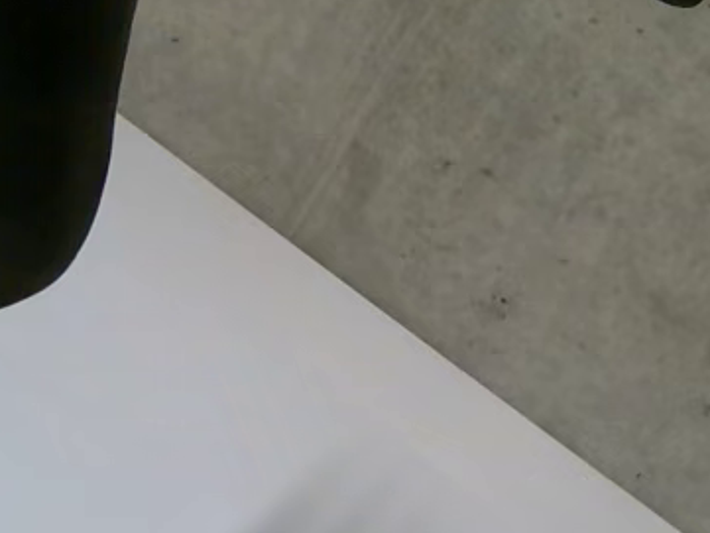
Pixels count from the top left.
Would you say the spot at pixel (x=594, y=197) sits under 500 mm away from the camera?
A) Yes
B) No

B

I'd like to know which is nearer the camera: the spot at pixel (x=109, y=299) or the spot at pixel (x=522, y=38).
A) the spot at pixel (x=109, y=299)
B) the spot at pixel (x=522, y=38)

A

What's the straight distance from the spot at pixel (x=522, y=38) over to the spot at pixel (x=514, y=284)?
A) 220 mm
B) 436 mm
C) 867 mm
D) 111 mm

A

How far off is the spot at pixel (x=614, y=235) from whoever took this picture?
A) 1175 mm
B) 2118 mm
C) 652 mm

C

